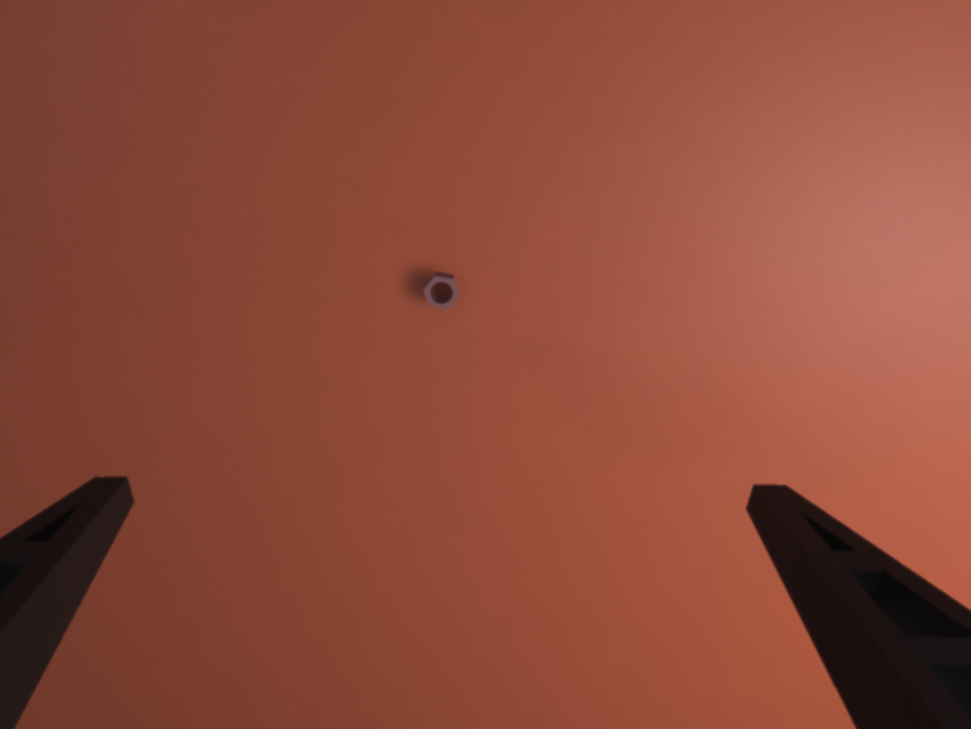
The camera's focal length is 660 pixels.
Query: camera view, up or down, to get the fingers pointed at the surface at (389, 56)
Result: Up.
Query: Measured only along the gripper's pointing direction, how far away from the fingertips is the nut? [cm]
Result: 10.8 centimeters.
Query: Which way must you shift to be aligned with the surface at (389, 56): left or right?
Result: Left.
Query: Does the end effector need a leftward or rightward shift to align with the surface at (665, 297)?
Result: Right.
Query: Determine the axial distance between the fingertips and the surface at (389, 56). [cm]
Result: 11.6 centimeters.
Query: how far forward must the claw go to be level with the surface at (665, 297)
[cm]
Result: 11.1 centimeters.
